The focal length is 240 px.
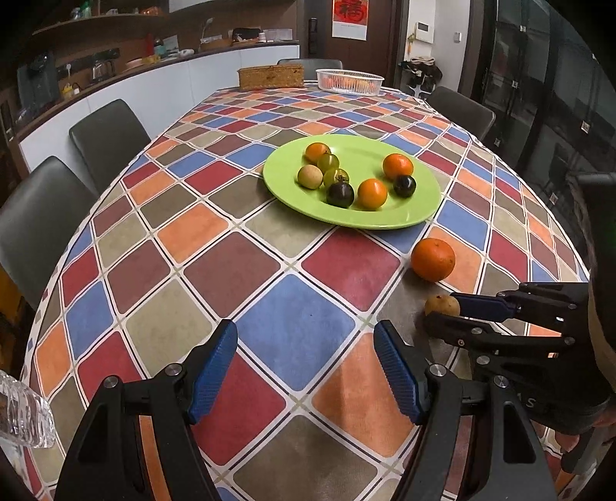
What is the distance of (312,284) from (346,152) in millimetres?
231

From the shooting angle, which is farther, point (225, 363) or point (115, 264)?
point (115, 264)

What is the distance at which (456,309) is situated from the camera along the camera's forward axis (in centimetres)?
14.7

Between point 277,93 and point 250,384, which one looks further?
point 277,93

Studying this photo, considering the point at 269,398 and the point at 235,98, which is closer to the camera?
the point at 269,398

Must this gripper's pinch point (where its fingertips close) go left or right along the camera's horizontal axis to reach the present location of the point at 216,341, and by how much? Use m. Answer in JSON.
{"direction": "left", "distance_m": 0.039}

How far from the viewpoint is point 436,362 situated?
144mm

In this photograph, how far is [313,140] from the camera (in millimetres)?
323

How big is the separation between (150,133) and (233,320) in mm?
1385

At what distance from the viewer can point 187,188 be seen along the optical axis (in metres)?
0.278

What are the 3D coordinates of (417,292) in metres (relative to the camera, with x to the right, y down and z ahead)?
(0.094, 0.025, 0.182)

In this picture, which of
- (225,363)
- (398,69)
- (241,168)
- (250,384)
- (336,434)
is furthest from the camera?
(398,69)

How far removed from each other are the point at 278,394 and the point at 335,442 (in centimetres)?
4.8

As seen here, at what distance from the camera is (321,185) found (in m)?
0.261

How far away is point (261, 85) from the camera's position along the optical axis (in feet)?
2.329

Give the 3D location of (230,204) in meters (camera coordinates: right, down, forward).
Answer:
(-0.085, -0.066, 0.253)

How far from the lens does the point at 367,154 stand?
1.038 feet

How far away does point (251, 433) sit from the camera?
117 millimetres

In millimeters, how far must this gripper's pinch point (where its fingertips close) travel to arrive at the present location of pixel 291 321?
39

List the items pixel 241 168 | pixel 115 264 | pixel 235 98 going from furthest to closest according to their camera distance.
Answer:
pixel 235 98, pixel 241 168, pixel 115 264

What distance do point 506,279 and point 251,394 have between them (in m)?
0.268

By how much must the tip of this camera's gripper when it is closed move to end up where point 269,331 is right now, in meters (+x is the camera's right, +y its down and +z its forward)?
(-0.025, 0.014, 0.032)

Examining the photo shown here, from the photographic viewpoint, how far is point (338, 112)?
1.607 feet

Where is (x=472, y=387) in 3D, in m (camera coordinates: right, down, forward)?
(0.064, 0.048, 0.064)

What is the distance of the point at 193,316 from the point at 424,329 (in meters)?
0.177

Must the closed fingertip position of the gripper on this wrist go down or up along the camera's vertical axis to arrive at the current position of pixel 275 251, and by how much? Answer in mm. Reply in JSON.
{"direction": "up", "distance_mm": 44}

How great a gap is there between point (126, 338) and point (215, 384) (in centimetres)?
13.3
